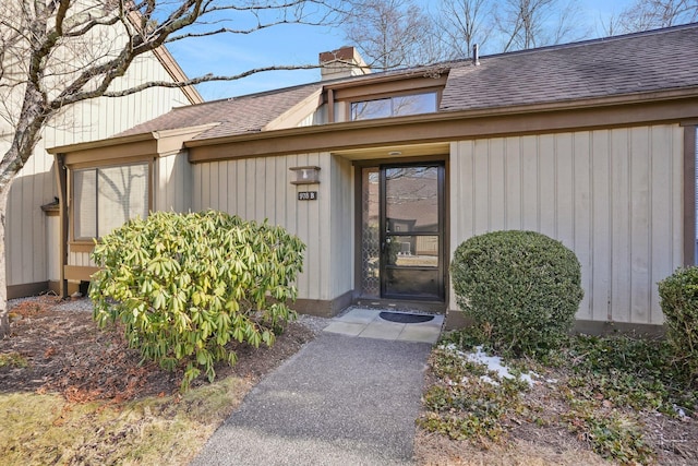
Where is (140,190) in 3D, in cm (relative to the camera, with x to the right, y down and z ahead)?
(-319, -65, 571)

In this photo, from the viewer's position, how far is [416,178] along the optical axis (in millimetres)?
5707

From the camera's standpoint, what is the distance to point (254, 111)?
7402 millimetres

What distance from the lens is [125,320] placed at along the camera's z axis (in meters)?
2.93

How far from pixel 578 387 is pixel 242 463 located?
101 inches

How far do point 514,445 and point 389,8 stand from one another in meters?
5.67

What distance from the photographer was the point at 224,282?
9.98 ft

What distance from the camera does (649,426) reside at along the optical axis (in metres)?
2.47

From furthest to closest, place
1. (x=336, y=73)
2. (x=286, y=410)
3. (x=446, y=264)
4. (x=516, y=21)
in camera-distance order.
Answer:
(x=516, y=21)
(x=336, y=73)
(x=446, y=264)
(x=286, y=410)

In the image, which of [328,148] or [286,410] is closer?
[286,410]

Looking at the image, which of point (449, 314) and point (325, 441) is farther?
point (449, 314)

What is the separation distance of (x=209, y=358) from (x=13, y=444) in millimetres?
1305

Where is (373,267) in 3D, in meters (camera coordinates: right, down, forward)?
(0.39, 0.56, 5.99)

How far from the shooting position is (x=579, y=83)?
487 centimetres

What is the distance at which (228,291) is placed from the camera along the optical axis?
315 centimetres

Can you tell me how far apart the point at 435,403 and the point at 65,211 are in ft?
22.0

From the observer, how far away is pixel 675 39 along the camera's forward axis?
5941 millimetres

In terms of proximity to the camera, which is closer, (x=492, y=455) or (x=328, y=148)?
(x=492, y=455)

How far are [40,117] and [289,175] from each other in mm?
2867

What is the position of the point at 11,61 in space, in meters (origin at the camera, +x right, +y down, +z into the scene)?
(-5.01, -2.54, 5.56)

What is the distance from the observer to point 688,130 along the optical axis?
150 inches

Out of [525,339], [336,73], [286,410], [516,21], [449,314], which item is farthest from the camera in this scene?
[516,21]

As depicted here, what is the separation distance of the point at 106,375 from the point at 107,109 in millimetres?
6272
